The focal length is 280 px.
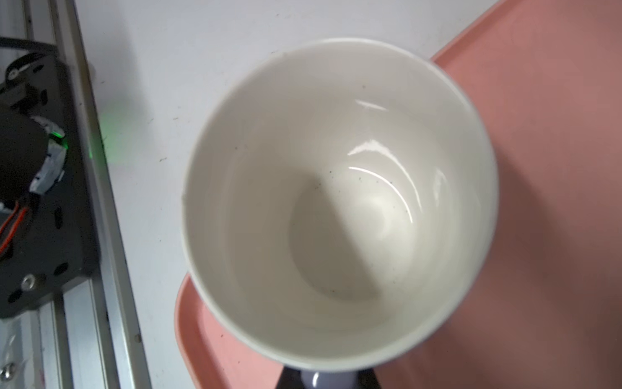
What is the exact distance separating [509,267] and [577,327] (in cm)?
3.5

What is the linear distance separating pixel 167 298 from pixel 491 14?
0.26 metres

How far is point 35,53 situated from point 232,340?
11.58 inches

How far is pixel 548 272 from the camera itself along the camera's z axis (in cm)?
12.9

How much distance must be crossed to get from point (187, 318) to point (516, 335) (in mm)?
171

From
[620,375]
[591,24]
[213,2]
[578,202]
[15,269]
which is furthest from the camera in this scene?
[213,2]

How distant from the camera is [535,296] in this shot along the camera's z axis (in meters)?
0.13

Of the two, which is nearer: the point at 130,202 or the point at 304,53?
the point at 304,53

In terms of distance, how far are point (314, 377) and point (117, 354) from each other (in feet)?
0.53

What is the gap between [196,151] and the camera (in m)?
0.09

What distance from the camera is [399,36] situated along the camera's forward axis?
0.19 meters

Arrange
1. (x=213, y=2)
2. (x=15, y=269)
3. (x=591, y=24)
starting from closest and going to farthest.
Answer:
(x=591, y=24)
(x=15, y=269)
(x=213, y=2)

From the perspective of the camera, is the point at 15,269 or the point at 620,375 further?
the point at 15,269

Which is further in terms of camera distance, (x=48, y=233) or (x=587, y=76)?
(x=48, y=233)

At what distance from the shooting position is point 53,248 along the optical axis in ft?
0.66

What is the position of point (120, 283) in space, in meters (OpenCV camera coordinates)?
(-0.125, 0.055, 0.193)

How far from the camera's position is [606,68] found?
5.89 inches

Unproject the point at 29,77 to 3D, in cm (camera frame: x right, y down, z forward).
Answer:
(-24.2, -9.4, 26.0)

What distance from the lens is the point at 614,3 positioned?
15.9 cm

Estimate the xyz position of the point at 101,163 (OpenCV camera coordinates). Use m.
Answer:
(-0.161, -0.022, 0.228)

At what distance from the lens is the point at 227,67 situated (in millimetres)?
223

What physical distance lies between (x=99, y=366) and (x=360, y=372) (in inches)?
7.07

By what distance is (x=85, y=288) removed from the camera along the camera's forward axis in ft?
0.64
